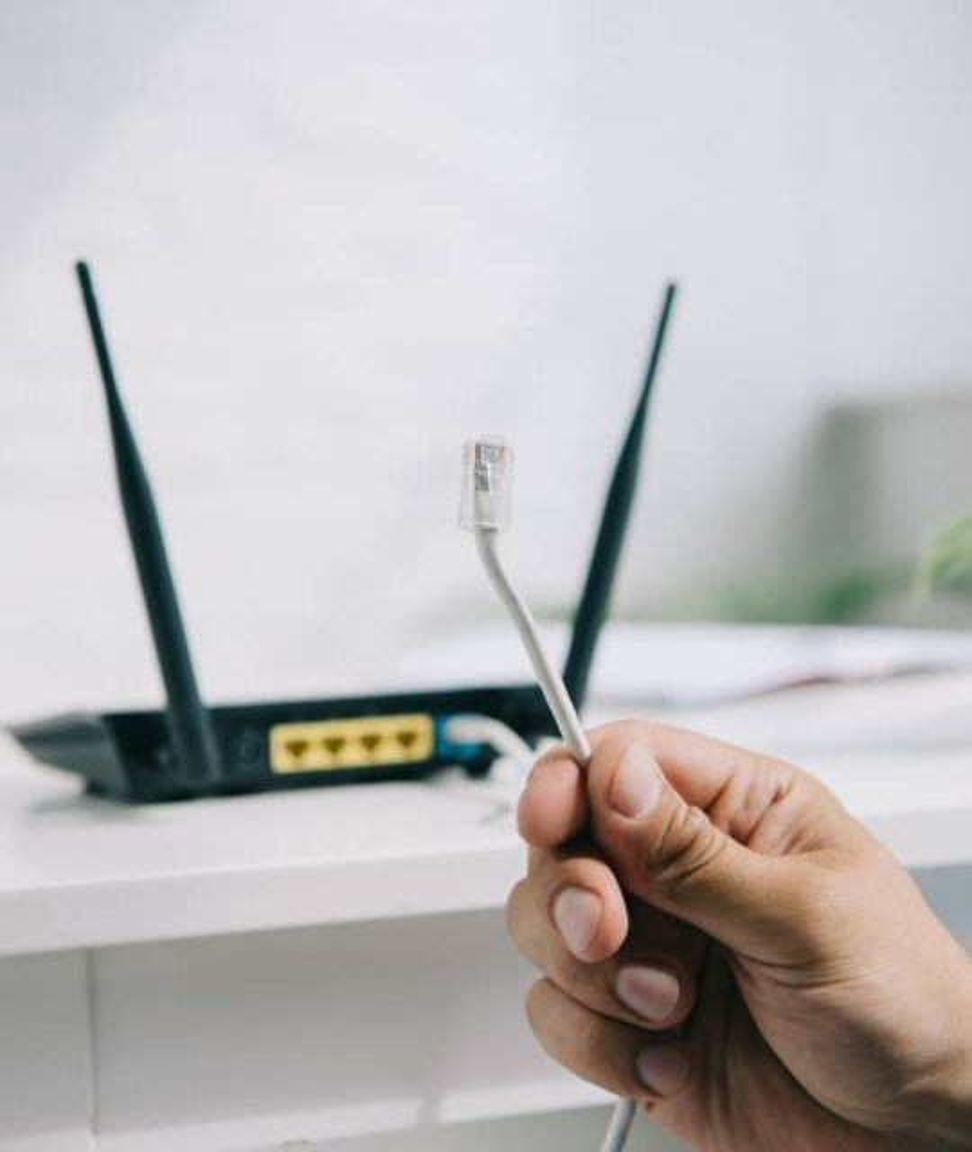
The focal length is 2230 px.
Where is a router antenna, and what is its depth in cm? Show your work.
Position in the image: (152, 571)
Endpoints: (80, 261), (202, 776)
Apparent size = √((202 - 80)² + (776 - 261)²) = 529 px
True size ≈ 17.6 cm
Distance from the camera = focal length · true size / apparent size = 2230 · 17.6 / 529 = 74.2 cm
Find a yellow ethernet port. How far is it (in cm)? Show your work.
Position in the image: (351, 744)
Endpoints: (270, 749), (432, 737)
Apparent size = √((432 - 270)² + (749 - 737)²) = 162 px
True size ≈ 5.7 cm
Distance from the camera = focal length · true size / apparent size = 2230 · 5.7 / 162 = 78.5 cm
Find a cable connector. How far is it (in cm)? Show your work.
Position in the image: (486, 485)
Endpoints: (485, 528), (488, 436)
Apparent size = √((488 - 485)² + (528 - 436)²) = 92 px
True size ≈ 2.1 cm
Distance from the camera = focal length · true size / apparent size = 2230 · 2.1 / 92 = 50.9 cm
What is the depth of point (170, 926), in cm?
65.3
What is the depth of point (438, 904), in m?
0.679
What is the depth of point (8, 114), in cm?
105.8
